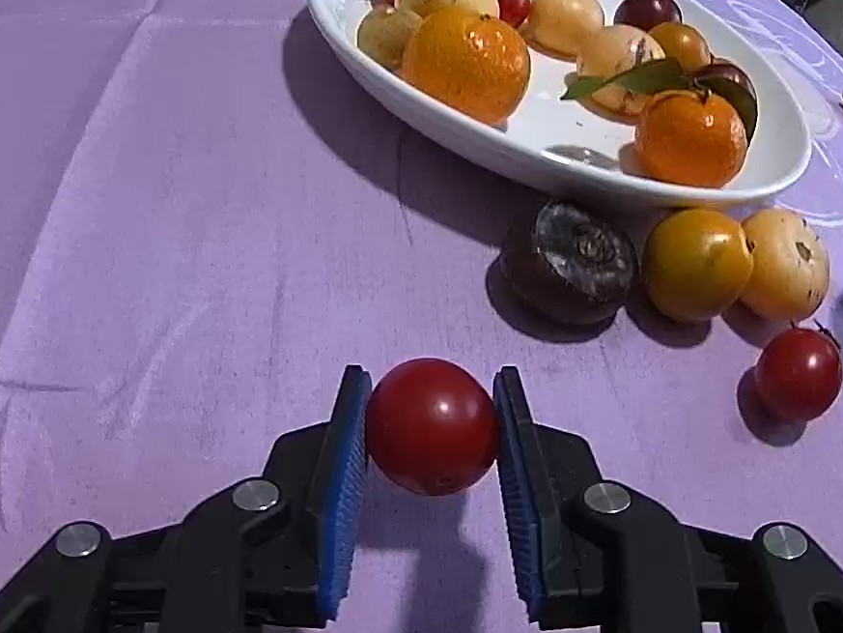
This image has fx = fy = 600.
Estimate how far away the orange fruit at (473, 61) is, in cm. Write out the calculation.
True span ≈ 4.4 cm
Endpoints: (415, 31), (525, 89)
Span in pixels = √((525 − 415)² + (89 − 31)²) = 124 px
Distance = focal length × true span ÷ span in pixels = 600 × 4.4 ÷ 124 = 21.3 cm
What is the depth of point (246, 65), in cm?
24.6
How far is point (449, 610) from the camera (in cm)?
11.7
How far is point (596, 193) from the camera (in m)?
0.187
